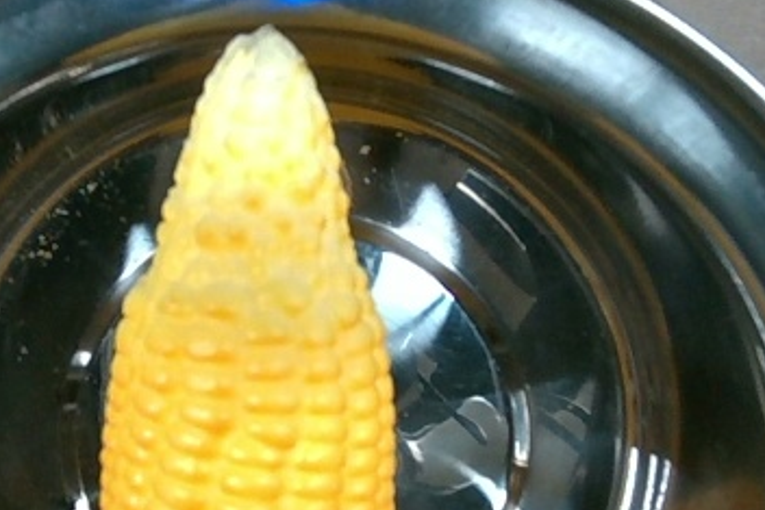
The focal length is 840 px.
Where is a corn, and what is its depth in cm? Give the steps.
Location: (248, 439)
Endpoints: (103, 442), (394, 442)
Apparent size = 394 - 103 = 291 px
Physical size ≈ 4.1 cm
Depth = focal length · physical size / apparent size = 840 · 4.1 / 291 = 11.8 cm
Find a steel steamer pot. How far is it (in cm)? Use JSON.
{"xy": [679, 498], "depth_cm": 26.7}
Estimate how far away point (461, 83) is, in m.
0.163
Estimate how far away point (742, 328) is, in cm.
16.2
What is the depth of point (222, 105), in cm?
11.9
